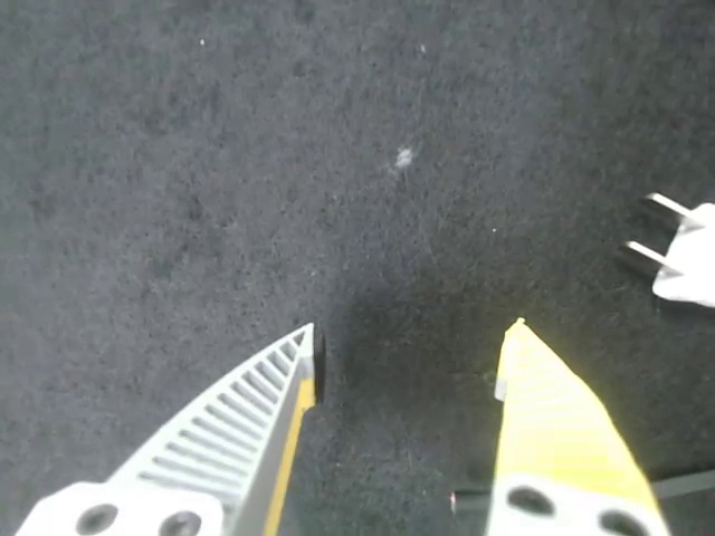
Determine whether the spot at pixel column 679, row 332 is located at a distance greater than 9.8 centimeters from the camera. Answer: yep
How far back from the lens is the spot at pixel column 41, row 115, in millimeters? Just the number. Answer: 137
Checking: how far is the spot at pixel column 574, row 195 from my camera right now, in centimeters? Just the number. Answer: 12.8
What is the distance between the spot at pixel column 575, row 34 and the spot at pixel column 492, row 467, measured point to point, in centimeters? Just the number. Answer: 11.3
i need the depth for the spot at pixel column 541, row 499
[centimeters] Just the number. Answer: 7.2
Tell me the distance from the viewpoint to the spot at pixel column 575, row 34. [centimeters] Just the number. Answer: 12.5
